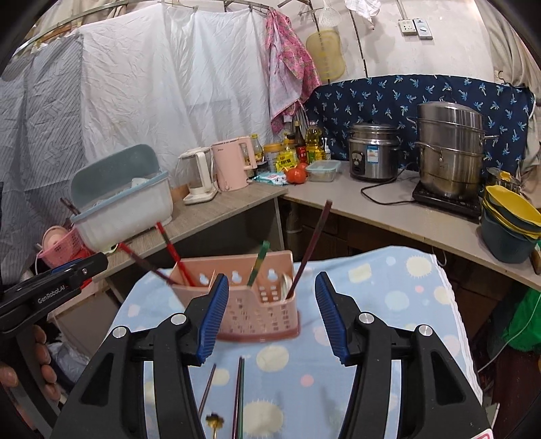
Query: Need the closer of the surface at <333, 144> and the surface at <256, 300> to the camera.
Result: the surface at <256, 300>
Query: From the camera, how far is the surface at <281, 125> in inches? A rough figure will do.
Result: 48 inches
Query: Give me the depth of the surface at <298, 211>. (Unit: inches) A rough figure will do.
Result: 40 inches
Query: Is the gap between the camera and the surface at <294, 122> smaller than 20 inches? (Y/N)
Result: N
